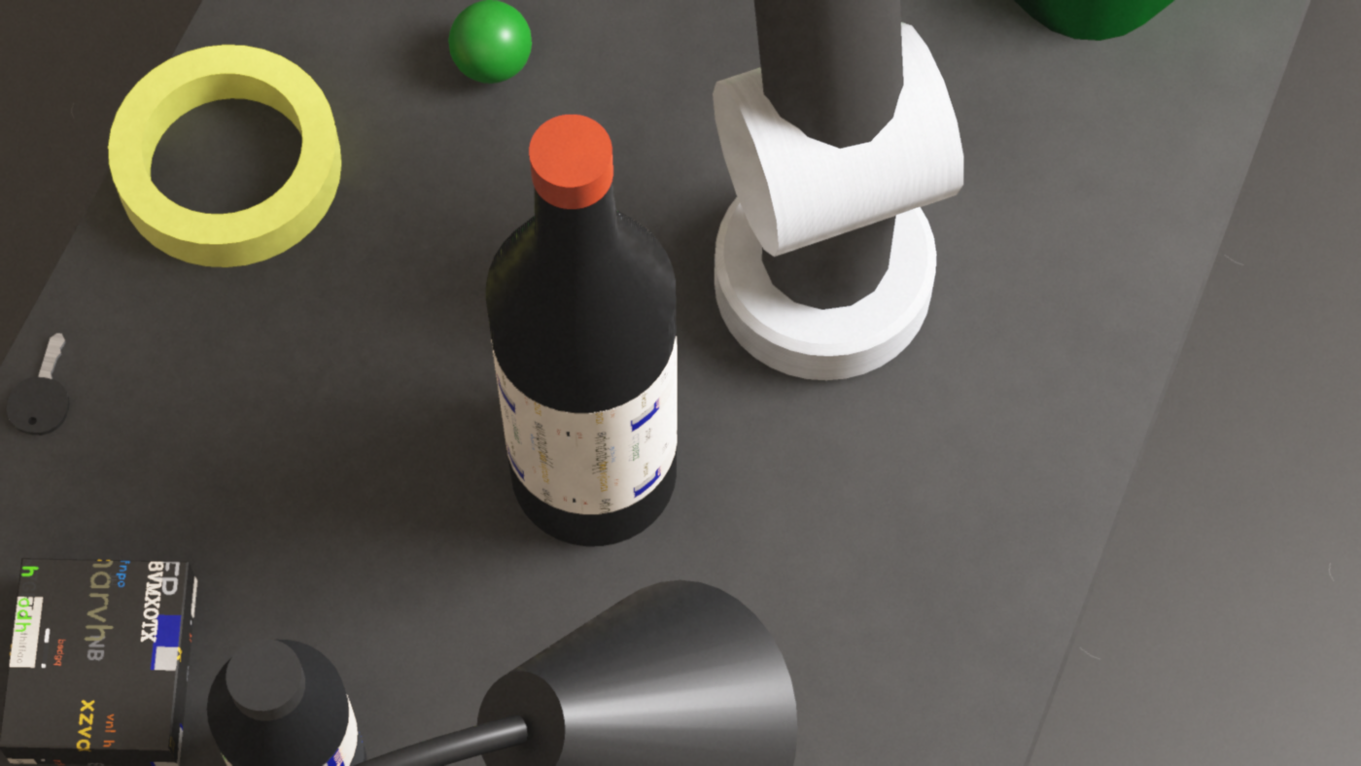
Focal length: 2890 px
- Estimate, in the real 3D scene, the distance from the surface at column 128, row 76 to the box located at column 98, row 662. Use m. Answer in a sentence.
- distance from the surface at column 128, row 76 to the box located at column 98, row 662 is roughly 0.94 m
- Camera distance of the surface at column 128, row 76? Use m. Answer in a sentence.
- The image puts the surface at column 128, row 76 at a depth of 2.12 m.
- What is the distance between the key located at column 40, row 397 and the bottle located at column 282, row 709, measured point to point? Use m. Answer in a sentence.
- As the crow flies, the key located at column 40, row 397 to the bottle located at column 282, row 709 is 0.26 m.
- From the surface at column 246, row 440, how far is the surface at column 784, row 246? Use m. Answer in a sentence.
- Taking depth into account, the surface at column 246, row 440 and the surface at column 784, row 246 are 0.28 m apart.
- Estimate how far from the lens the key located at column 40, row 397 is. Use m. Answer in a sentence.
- From where the picture was taken, the key located at column 40, row 397 is about 1.33 m away.
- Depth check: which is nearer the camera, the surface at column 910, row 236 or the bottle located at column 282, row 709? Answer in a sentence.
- In the comparison between the surface at column 910, row 236 and the bottle located at column 282, row 709, the closer to the camera is the bottle located at column 282, row 709.
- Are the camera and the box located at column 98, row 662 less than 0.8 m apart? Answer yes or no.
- No.
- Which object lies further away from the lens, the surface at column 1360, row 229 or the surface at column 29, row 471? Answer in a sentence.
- Of the two, the surface at column 1360, row 229 and the surface at column 29, row 471, the farther is the surface at column 1360, row 229.
